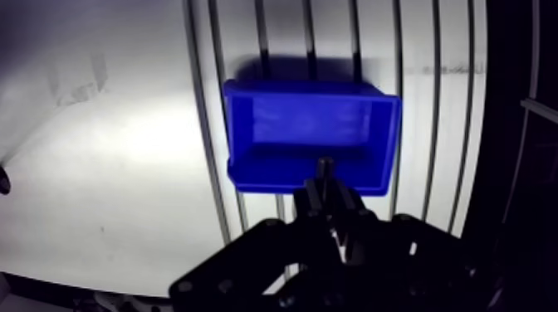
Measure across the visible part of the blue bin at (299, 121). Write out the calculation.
Real size: about 17.1 cm
Opposite edges: (228, 135), (396, 139)
Size in the image = sqrt((396 - 228)^2 + (139 - 135)^2) = 168 px
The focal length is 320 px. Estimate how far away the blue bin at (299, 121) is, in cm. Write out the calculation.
Depth = focal length * real size / size in the image = 320 * 17.1 / 168 = 32.6 cm
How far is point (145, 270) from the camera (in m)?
0.46
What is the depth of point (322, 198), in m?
0.16
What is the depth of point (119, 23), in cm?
31.1
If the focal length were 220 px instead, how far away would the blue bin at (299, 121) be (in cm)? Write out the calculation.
Depth = focal length * real size / size in the image = 220 * 17.1 / 168 = 22.4 cm
